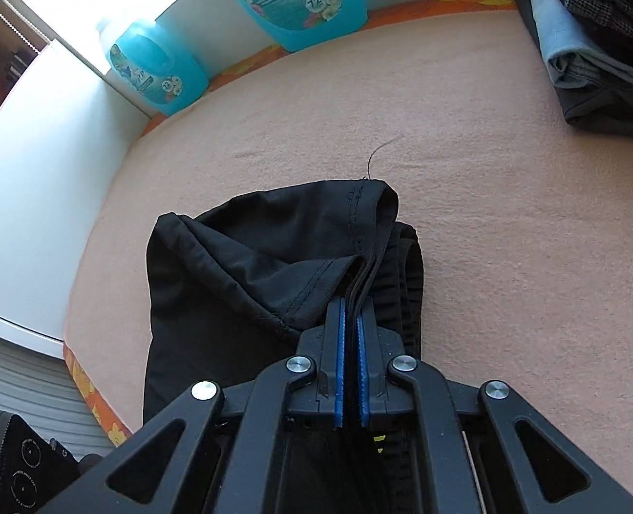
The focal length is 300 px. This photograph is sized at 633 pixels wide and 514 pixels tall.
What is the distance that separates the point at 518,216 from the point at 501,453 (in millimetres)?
149

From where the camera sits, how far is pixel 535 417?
0.167 feet

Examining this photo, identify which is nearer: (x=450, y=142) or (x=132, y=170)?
(x=450, y=142)

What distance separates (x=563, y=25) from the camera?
0.351ft

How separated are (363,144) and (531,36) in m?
0.217

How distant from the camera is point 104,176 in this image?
598 millimetres

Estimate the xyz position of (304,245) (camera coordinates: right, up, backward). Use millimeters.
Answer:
(-7, 6, -165)

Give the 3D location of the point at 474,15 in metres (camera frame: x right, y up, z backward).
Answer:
(0.175, 0.273, -0.223)

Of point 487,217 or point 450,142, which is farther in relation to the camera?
point 450,142

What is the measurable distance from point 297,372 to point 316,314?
52mm

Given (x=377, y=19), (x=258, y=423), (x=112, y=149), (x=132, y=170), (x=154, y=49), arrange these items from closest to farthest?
(x=258, y=423), (x=377, y=19), (x=154, y=49), (x=132, y=170), (x=112, y=149)

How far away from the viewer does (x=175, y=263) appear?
0.740 ft

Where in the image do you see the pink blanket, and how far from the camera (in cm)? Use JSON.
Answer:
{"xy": [514, 262], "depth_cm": 14.4}

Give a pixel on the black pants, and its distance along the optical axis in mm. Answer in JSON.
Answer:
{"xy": [264, 262], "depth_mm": 172}

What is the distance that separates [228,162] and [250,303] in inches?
8.60

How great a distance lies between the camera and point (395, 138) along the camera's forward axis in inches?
8.47

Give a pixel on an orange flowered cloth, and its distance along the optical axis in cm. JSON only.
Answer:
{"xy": [255, 59], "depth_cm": 43.5}

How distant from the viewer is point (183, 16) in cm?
37.0

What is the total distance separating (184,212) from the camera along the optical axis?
33.1cm

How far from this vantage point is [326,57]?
0.310 m
